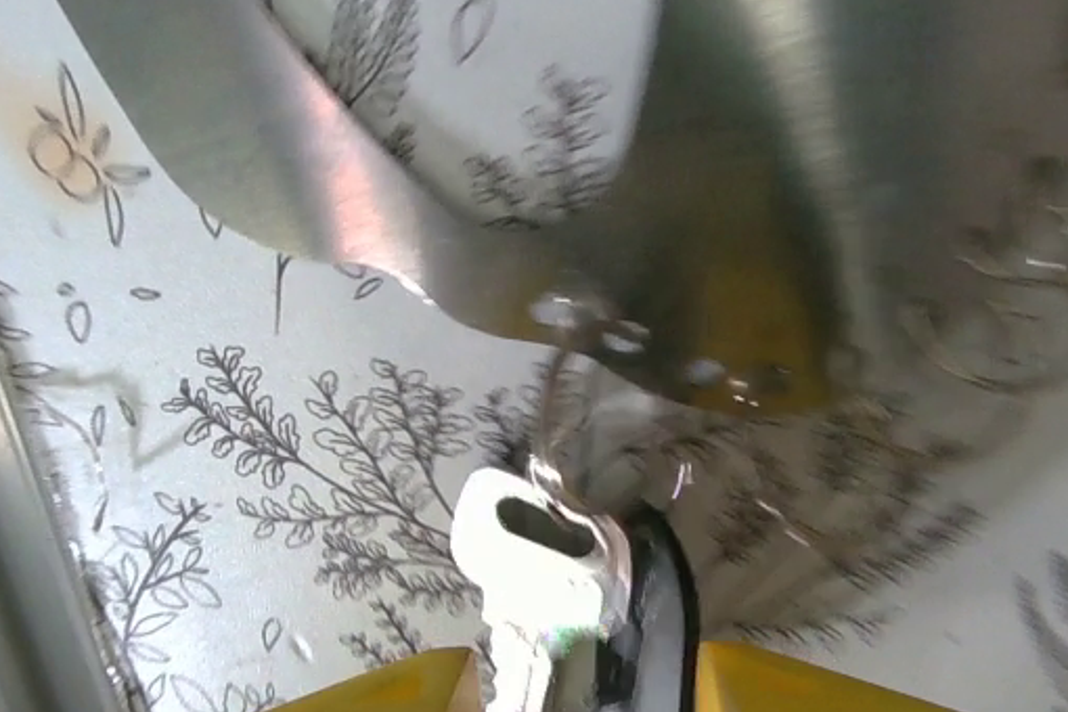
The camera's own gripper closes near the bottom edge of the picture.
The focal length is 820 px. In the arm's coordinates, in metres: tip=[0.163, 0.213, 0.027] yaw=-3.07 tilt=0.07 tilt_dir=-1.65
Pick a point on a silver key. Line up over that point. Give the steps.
Silver key: pixel (547, 566)
Going straight down, the gripper lands at: (587, 612)
Error right in the image ≈ -0.005 m
Error up in the image ≈ 0.006 m
Image right, in the arm's axes = (cos(yaw), sin(yaw)) = (cos(-3.07), sin(-3.07)) = (-0.997, -0.072)
Image up, in the arm's axes = (-sin(yaw), cos(yaw)) = (0.072, -0.997)
Move = error right · image right + error up · image up = -0.005 · (-0.997, -0.072) + 0.006 · (0.072, -0.997) = (0.005, -0.006) m
Goal = tip + move = (0.163, 0.213) + (0.005, -0.006) = (0.168, 0.207) m
Length of the move = √(0.005² + (-0.006)²) = 0.008 m
Lined up before moving (within 0.02 m)? 0.008 < 0.02, so yes
